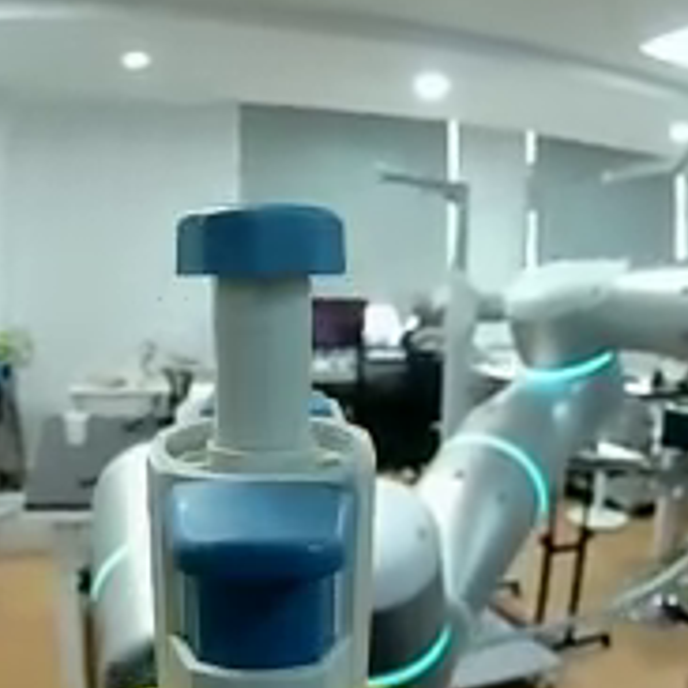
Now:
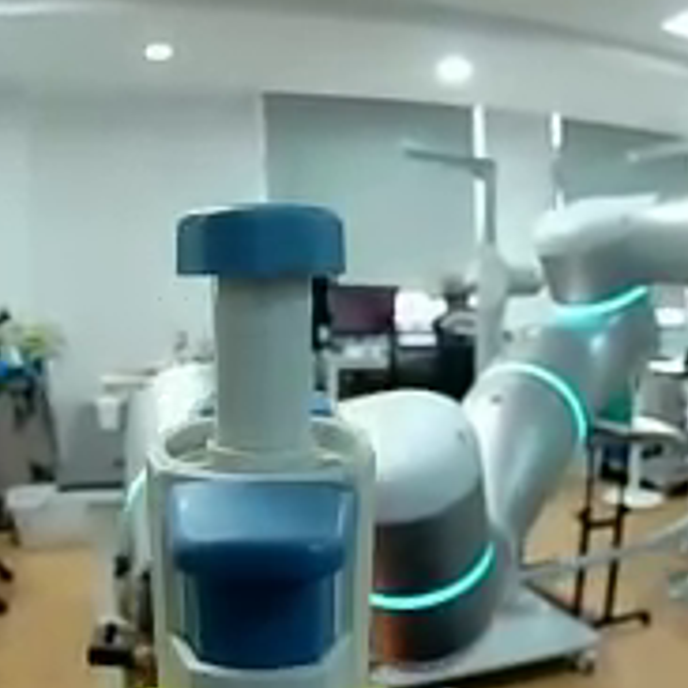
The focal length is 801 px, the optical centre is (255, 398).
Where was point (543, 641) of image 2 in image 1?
[504, 662]
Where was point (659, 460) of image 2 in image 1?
[624, 481]
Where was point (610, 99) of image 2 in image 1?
[587, 118]
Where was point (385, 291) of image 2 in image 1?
[355, 305]
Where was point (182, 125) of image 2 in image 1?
[157, 134]
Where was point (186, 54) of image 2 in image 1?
[163, 63]
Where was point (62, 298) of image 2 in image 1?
[33, 305]
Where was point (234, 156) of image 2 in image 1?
[210, 166]
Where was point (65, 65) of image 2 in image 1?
[42, 71]
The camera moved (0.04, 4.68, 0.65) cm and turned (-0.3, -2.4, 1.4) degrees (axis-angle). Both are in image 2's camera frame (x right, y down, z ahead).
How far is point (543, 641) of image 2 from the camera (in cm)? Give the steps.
In image 1: (504, 662)
Lens distortion: too large to triangulate
Depth ≈ 229.7 cm
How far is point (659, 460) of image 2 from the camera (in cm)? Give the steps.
In image 1: (624, 481)
Lens distortion: too large to triangulate
Depth ≈ 436.9 cm
